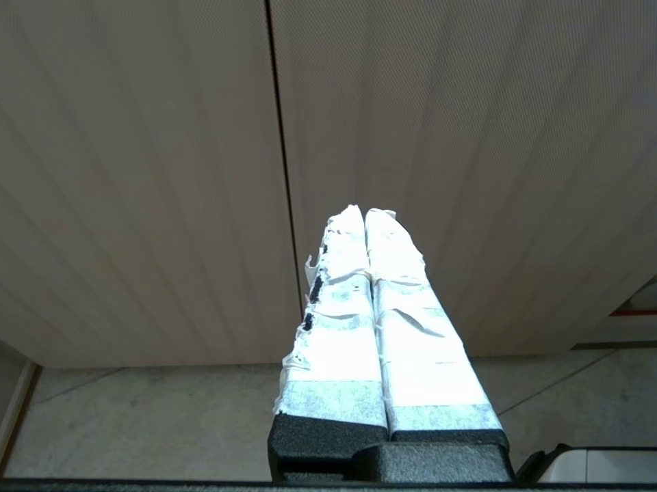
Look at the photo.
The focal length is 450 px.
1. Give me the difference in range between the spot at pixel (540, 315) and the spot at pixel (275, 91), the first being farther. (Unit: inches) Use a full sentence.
Along the optical axis, the spot at pixel (540, 315) is offset behind the spot at pixel (275, 91) by 11.4 in.
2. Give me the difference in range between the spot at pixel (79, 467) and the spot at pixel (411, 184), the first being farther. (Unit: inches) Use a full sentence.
Along the optical axis, the spot at pixel (79, 467) is offset behind the spot at pixel (411, 184) by 10.6 in.
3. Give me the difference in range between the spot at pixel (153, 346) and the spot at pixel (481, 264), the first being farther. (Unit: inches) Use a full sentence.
Along the optical axis, the spot at pixel (153, 346) is offset behind the spot at pixel (481, 264) by 5.7 in.
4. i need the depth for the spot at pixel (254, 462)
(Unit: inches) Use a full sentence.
The estimated depth of the spot at pixel (254, 462) from the camera is 25.2 in.
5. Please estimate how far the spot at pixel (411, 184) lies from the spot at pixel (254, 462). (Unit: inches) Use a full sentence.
The segment joining the spot at pixel (411, 184) and the spot at pixel (254, 462) has a length of 19.4 in.
